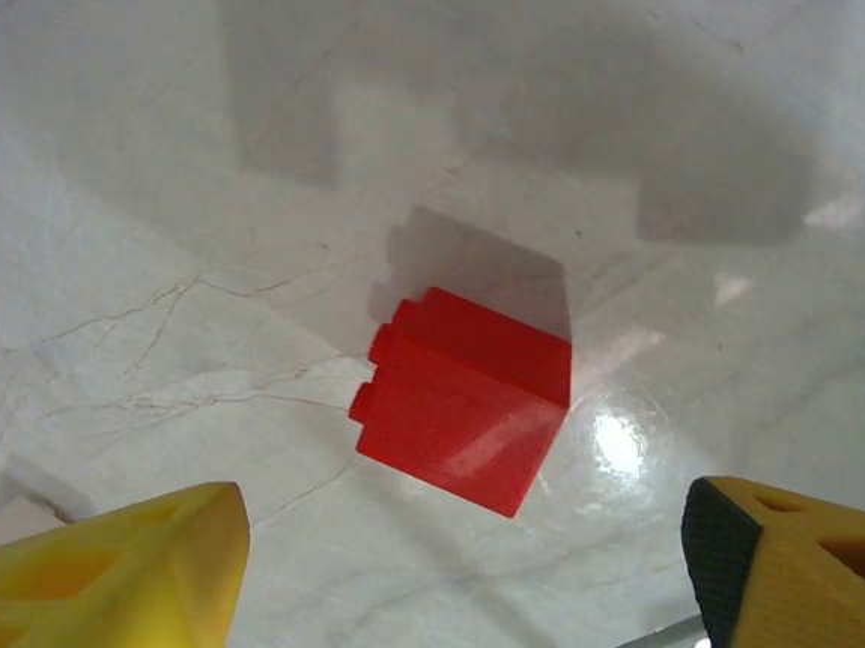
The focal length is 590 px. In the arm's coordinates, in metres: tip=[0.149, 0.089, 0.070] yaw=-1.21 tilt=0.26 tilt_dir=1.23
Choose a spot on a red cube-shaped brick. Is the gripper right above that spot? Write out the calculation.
Red cube-shaped brick: at (464, 400)
Spot straight below the gripper: (494, 418)
Offset right in the image ≈ -0.006 m
Offset up in the image ≈ 0.003 m
Image right, in the arm's axes = (cos(yaw), sin(yaw)) = (cos(-1.21), sin(-1.21)) = (0.353, -0.936)
Image up, in the arm's axes = (-sin(yaw), cos(yaw)) = (0.936, 0.353)
Move = offset right × image right + offset up × image up = -0.006 × (0.353, -0.936) + 0.003 × (0.936, 0.353) = (0.001, 0.007) m
Target = tip + move = (0.149, 0.089) + (0.001, 0.007) = (0.150, 0.096) m
Distance to move = √(0.001² + 0.007²) = 0.007 m
Lined up (within 0.02 m)? 0.007 < 0.02, so yes
